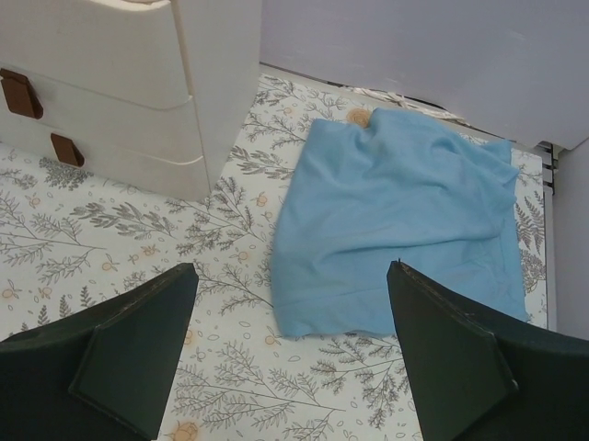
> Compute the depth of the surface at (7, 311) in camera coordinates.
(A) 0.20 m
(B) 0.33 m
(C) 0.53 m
B
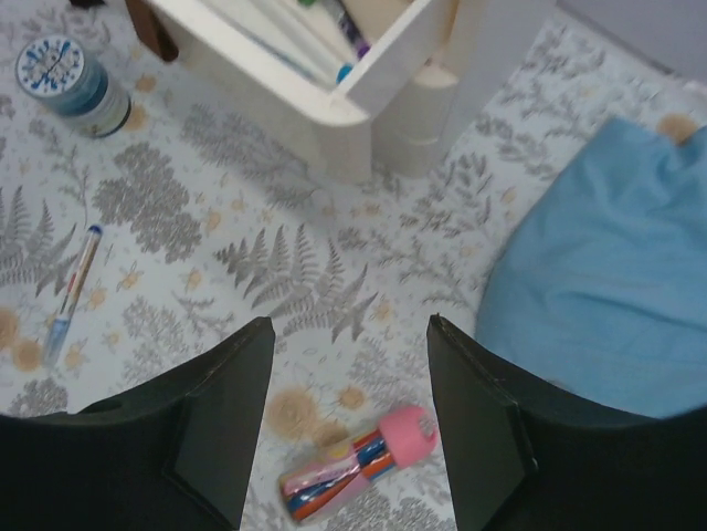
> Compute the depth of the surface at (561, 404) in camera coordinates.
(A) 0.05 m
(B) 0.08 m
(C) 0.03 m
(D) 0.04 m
B
